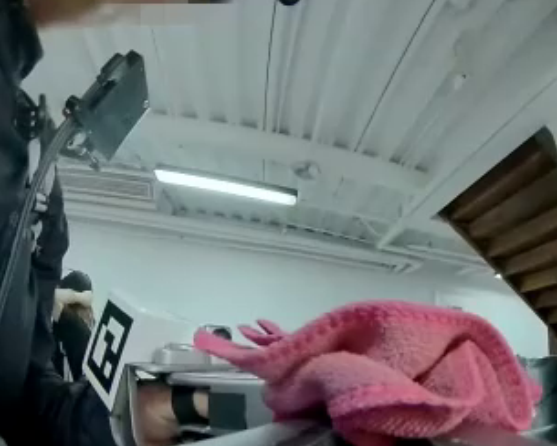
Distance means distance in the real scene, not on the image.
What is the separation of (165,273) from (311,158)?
2.25 m

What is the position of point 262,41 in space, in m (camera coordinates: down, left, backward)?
(-1.041, 0.143, -1.550)

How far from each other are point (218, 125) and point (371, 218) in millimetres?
1634

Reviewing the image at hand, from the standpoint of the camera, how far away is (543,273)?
1.77 meters

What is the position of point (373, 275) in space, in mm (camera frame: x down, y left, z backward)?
(670, -1226, -3432)

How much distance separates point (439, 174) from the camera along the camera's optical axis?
1.86 metres

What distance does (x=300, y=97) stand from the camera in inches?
73.73

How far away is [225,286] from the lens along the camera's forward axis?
130.47 inches

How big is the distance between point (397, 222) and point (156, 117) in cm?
228.7

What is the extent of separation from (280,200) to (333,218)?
1087 millimetres

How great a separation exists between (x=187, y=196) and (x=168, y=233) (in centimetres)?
51.0

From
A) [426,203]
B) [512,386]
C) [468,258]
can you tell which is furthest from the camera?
[468,258]

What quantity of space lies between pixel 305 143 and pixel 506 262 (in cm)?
224.6

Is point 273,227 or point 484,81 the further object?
point 273,227

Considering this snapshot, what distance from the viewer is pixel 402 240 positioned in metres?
2.95

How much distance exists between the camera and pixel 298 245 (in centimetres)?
317.3

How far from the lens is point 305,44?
1515mm

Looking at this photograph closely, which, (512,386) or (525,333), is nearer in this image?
(512,386)

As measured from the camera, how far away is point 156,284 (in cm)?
329.3

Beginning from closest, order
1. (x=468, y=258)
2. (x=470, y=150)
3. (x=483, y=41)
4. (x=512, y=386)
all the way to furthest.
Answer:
(x=512, y=386)
(x=483, y=41)
(x=470, y=150)
(x=468, y=258)

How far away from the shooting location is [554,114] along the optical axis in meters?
1.02

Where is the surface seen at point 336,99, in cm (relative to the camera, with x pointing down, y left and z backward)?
(-83.2, -35.0, -180.3)

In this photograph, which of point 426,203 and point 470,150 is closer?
point 470,150
